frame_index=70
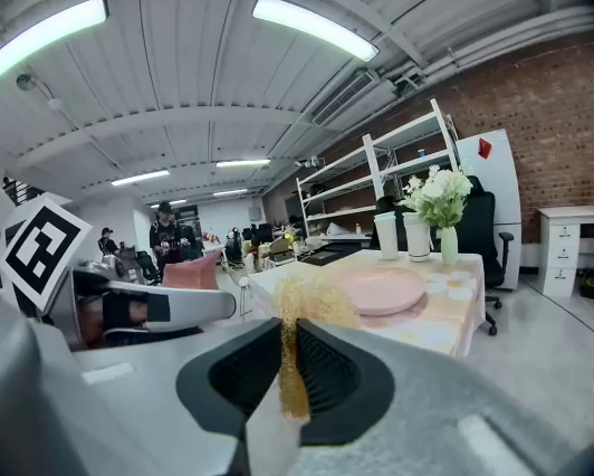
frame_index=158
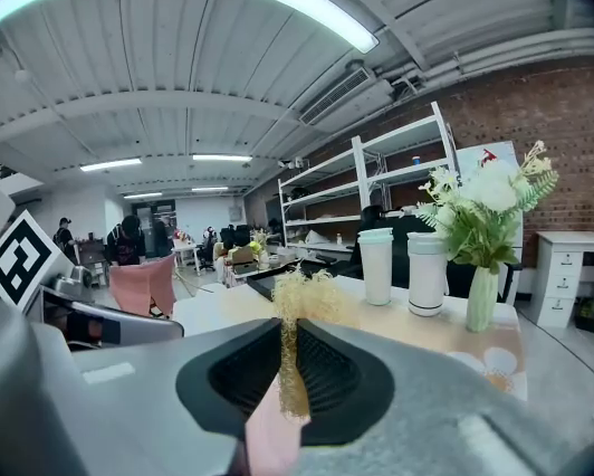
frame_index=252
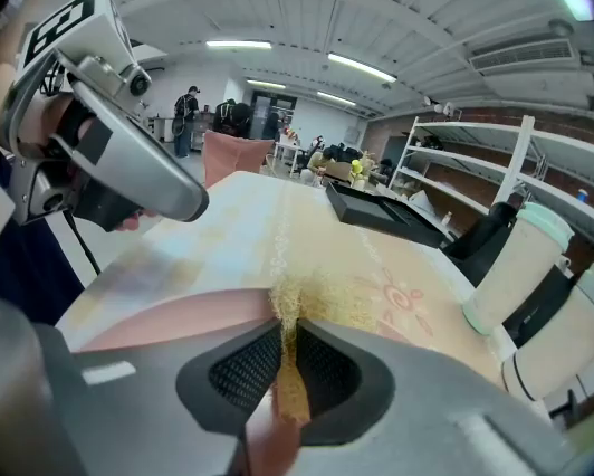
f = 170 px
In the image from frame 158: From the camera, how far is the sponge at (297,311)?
0.11 m
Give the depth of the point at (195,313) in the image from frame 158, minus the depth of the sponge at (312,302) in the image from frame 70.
0.32 m
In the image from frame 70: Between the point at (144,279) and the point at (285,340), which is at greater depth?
the point at (144,279)
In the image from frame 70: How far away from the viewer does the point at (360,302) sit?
0.39 m
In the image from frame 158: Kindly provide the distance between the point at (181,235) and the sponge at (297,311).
4.31 m
